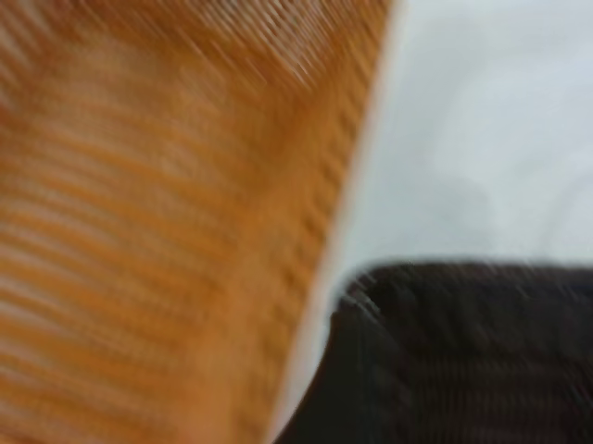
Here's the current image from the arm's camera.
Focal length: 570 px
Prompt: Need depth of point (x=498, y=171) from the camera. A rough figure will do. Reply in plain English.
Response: The distance from the camera to point (x=498, y=171) is 0.46 meters.

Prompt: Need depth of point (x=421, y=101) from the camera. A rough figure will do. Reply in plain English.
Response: The distance from the camera to point (x=421, y=101) is 0.47 meters.

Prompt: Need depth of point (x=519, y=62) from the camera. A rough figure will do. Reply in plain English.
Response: The distance from the camera to point (x=519, y=62) is 0.49 meters.

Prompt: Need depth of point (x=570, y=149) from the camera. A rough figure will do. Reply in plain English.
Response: The distance from the camera to point (x=570, y=149) is 0.47 meters.

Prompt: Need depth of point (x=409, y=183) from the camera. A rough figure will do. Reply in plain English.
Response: The distance from the camera to point (x=409, y=183) is 0.45 meters.

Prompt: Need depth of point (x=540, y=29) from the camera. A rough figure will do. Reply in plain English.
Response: The distance from the camera to point (x=540, y=29) is 0.51 meters.

